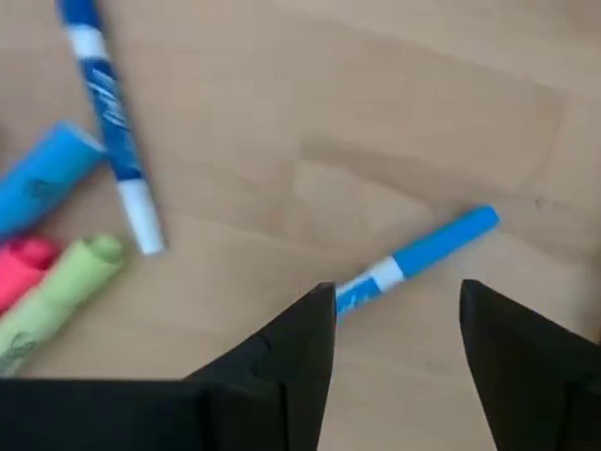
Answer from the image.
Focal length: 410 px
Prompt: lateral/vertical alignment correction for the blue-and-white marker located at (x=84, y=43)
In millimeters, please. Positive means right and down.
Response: -113, -68

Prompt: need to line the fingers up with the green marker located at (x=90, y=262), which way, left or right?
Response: left

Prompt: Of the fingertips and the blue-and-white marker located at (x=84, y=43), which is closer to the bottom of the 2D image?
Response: the fingertips

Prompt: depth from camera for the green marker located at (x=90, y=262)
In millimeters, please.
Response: 148

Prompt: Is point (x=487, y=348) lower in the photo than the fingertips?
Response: yes

